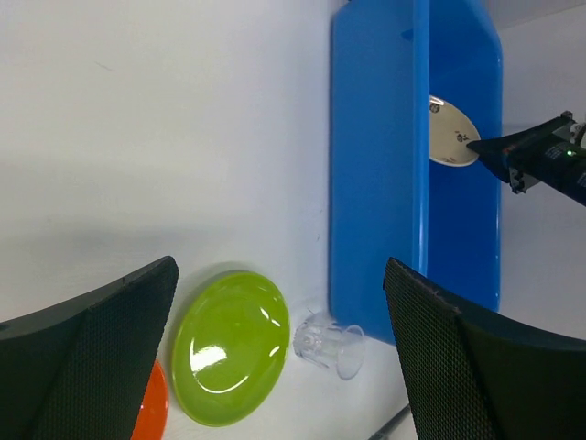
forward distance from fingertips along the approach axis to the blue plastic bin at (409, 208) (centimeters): 18.2
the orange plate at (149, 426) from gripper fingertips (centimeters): 23.6
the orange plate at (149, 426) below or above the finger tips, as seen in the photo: below
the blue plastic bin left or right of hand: right
